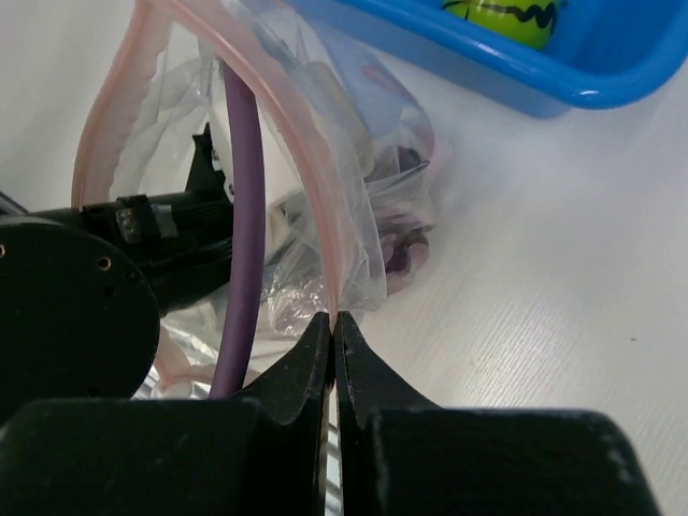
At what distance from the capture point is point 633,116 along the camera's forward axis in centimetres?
33.1

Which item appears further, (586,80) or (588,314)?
(588,314)

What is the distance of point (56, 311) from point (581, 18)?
414mm

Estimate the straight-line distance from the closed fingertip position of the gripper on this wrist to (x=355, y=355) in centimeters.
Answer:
4.8

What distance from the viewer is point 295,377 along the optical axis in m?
0.09

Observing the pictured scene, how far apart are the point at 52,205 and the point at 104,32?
194 mm

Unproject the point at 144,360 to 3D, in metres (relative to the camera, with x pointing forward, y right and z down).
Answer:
(0.118, -0.056, 0.028)

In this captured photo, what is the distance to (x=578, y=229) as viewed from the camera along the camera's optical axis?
33.8cm

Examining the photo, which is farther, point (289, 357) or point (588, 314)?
point (588, 314)

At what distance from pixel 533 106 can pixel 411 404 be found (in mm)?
324

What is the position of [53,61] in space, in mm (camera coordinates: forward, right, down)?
(458, -320, -220)

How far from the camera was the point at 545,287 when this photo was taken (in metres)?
0.34

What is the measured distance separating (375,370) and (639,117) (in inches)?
14.06

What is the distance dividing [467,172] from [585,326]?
0.515 ft

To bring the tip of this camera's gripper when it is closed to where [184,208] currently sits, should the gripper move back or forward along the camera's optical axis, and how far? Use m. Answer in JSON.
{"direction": "forward", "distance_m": 0.031}

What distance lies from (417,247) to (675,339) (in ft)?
0.69

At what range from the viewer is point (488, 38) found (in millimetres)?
237

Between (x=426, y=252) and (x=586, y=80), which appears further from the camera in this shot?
(x=426, y=252)

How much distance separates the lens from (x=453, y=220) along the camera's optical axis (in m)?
0.36

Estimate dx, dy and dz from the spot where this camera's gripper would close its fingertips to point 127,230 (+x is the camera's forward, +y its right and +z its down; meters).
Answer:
(0.016, -0.081, -0.032)

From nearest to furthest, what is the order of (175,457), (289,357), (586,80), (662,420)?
1. (175,457)
2. (289,357)
3. (586,80)
4. (662,420)

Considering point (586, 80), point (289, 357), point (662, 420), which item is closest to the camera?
point (289, 357)

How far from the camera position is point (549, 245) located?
34.2 cm

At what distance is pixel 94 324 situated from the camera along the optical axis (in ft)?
0.36

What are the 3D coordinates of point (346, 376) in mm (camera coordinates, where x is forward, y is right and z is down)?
(89, 1, 24)

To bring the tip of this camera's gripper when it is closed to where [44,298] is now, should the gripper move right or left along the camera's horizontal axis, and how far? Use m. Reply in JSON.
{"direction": "left", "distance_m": 0.068}

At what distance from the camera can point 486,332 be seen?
351 millimetres
